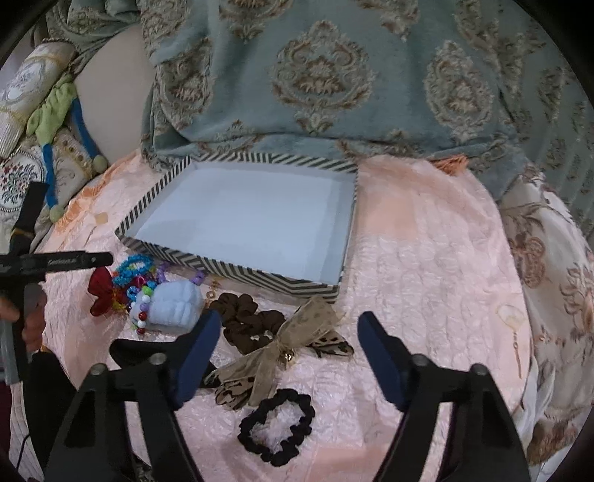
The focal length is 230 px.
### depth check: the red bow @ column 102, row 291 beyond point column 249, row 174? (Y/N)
N

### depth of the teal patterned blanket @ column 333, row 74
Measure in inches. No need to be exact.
I'd say 13 in.

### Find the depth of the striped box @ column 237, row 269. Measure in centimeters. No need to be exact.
That's 22 cm.

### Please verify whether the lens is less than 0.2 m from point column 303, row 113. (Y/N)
N

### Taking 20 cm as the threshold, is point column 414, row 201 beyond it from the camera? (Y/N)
Y

